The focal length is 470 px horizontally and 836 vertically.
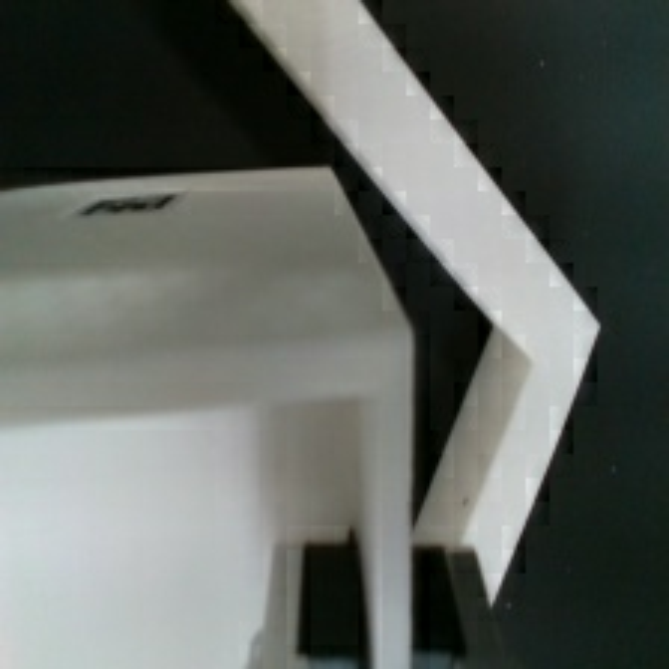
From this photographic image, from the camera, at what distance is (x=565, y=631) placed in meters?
0.227

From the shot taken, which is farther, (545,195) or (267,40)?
(545,195)

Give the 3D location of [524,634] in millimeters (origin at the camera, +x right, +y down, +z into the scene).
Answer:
(87, 81, 223)

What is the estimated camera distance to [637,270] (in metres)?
0.206

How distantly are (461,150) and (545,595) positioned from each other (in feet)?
0.447

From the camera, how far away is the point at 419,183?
0.153 metres

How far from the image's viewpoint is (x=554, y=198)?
195 millimetres

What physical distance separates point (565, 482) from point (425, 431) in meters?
0.070

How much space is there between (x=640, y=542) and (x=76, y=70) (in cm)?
26.6

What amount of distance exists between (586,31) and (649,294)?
0.073 metres

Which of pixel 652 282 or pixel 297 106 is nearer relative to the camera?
pixel 297 106

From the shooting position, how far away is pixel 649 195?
0.662 ft

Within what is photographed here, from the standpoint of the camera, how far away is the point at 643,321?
210 mm

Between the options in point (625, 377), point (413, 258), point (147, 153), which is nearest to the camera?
point (147, 153)

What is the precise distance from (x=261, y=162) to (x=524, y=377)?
106 mm

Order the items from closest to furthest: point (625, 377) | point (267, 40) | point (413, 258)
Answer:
1. point (267, 40)
2. point (413, 258)
3. point (625, 377)

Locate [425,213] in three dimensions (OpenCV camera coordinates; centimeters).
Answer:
(2.8, -2.1, 15.5)

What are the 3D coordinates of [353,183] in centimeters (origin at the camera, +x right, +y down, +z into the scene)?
(0.6, -3.1, 17.9)

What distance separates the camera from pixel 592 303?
0.671ft

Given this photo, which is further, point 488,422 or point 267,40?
point 488,422

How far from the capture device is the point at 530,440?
0.575 feet

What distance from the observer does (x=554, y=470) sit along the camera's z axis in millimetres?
213

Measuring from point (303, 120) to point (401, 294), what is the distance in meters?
0.054
